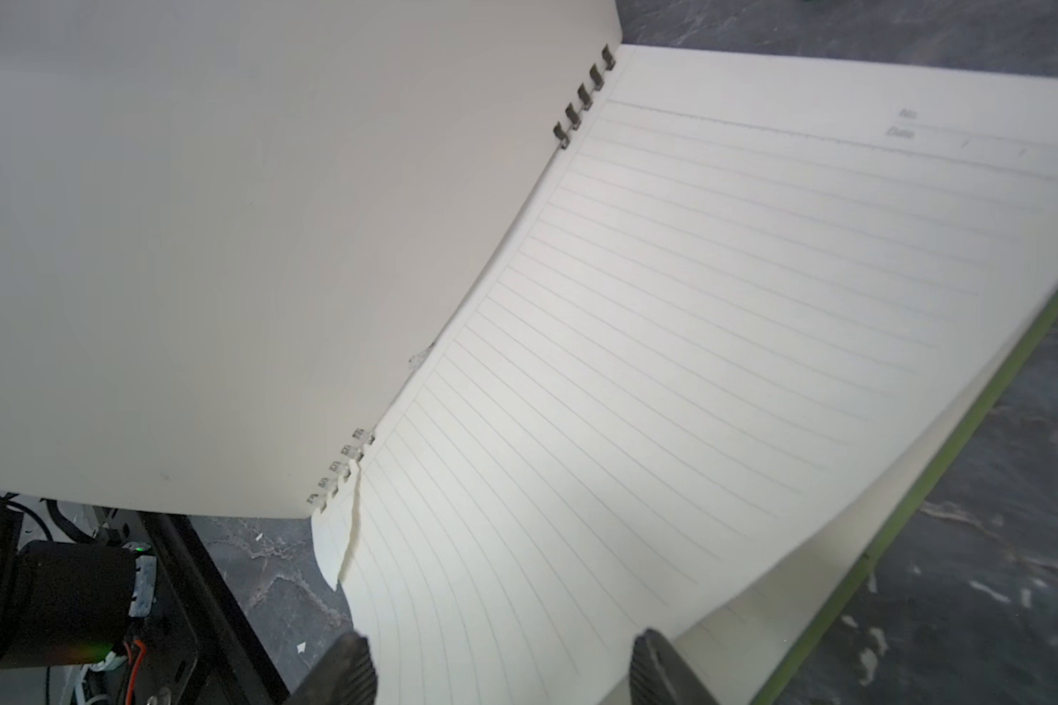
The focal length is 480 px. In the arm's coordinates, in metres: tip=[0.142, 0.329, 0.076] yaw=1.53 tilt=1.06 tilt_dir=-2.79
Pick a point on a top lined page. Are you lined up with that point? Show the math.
Top lined page: at (774, 261)
Where the gripper would land if lowered vertically: (625, 654)
Error right in the picture ≈ 0.065 m
Error up in the picture ≈ 0.106 m
Picture right, in the arm's axes = (cos(yaw), sin(yaw)) = (cos(1.53), sin(1.53)) = (0.041, 0.999)
Picture up, in the arm's axes = (-sin(yaw), cos(yaw)) = (-0.999, 0.041)
Move = error right × picture right + error up × picture up = 0.065 × (0.041, 0.999) + 0.106 × (-0.999, 0.041) = (-0.103, 0.069) m
Target = tip + move = (0.142, 0.329) + (-0.103, 0.069) = (0.039, 0.398) m
Length of the move = √((-0.103)² + 0.069²) = 0.124 m
Lined up (within 0.02 m)? 0.124 ≥ 0.02, so no
